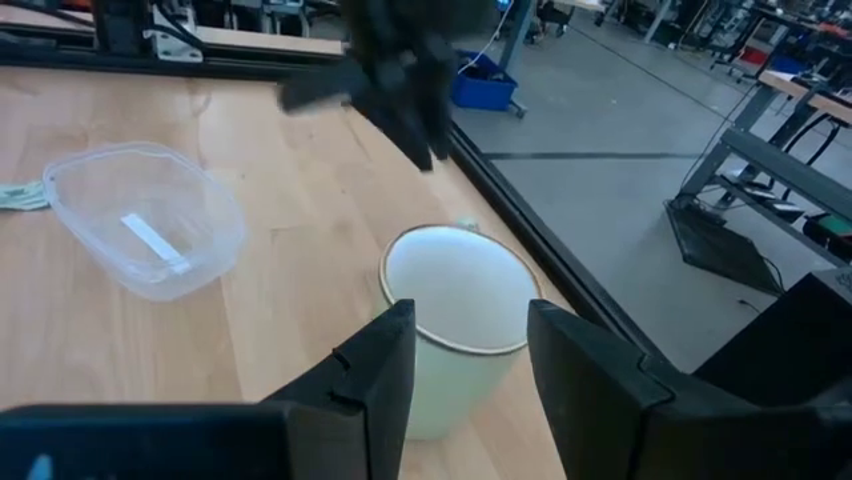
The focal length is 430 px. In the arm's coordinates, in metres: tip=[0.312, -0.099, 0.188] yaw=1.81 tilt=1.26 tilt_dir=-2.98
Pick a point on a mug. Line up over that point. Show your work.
Mug: pixel (453, 314)
Spot straight below the gripper: below the picture
Error right in the picture: about 0.021 m
Error up in the picture: about 0.072 m
Picture right, in the arm's axes = (cos(yaw), sin(yaw)) = (cos(1.81), sin(1.81)) = (-0.237, 0.972)
Picture up, in the arm's axes = (-sin(yaw), cos(yaw)) = (-0.972, -0.237)
Move = error right * picture right + error up * picture up = 0.021 * (-0.237, 0.972) + 0.072 * (-0.972, -0.237) = (-0.075, 0.003) m
Target = tip + move = (0.312, -0.099) + (-0.075, 0.003) = (0.237, -0.096) m
Distance to move = sqrt((-0.075)^2 + 0.003^2) = 0.075 m
Already lined up (within 0.02 m)? 0.075 >= 0.02, so no
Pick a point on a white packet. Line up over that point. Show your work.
White packet: pixel (151, 239)
Spot straight below the gripper: below the picture
Error right in the picture: about -0.198 m
Error up in the picture: about 0.196 m
Picture right, in the arm's axes = (cos(yaw), sin(yaw)) = (cos(1.81), sin(1.81)) = (-0.237, 0.972)
Picture up, in the arm's axes = (-sin(yaw), cos(yaw)) = (-0.972, -0.237)
Move = error right * picture right + error up * picture up = -0.198 * (-0.237, 0.972) + 0.196 * (-0.972, -0.237) = (-0.144, -0.239) m
Target = tip + move = (0.312, -0.099) + (-0.144, -0.239) = (0.168, -0.338) m
Distance to move = sqrt((-0.144)^2 + (-0.239)^2) = 0.279 m
Already lined up (within 0.02 m)? 0.279 >= 0.02, so no
